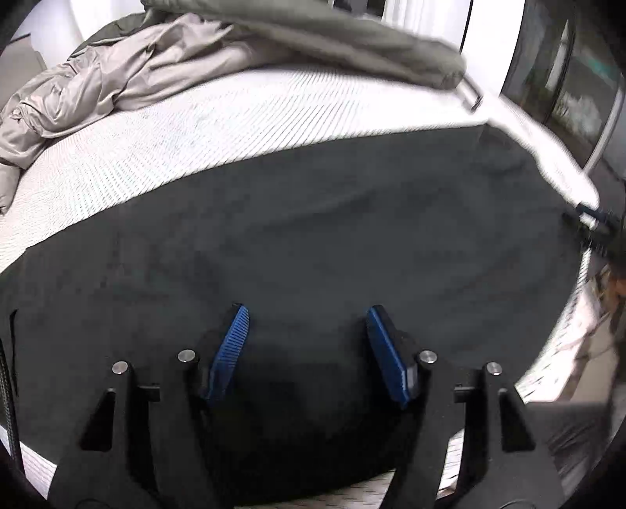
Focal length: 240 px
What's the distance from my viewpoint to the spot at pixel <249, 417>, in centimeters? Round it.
10 cm or so.
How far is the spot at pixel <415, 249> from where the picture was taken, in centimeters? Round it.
About 17 cm.
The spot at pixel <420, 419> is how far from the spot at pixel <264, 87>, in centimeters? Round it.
I get 58 cm.
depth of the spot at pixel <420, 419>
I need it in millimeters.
48 mm or so.
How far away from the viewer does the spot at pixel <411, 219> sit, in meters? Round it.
About 0.18 m from the camera.
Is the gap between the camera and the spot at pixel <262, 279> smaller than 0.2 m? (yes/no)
Yes
